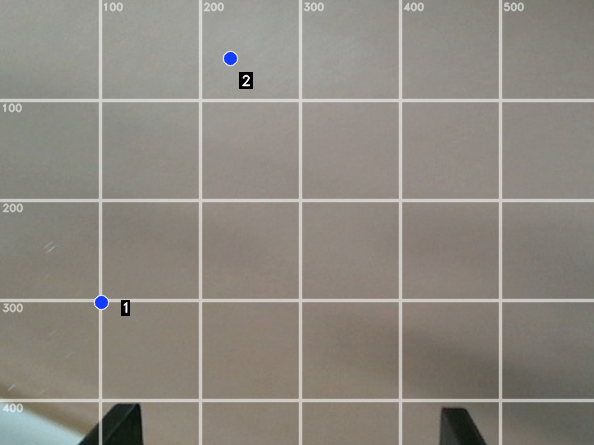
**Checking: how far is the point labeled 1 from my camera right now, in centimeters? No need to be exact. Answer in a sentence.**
Seen from the camera, the point labeled 1 lies at a depth of 40 cm.

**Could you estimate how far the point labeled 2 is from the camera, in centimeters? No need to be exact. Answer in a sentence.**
Looking through the camera, the point labeled 2 is about 35 cm away.

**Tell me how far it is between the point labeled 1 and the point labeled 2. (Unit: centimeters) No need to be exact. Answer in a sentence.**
The straight-line distance between the point labeled 1 and the point labeled 2 is 21 cm.

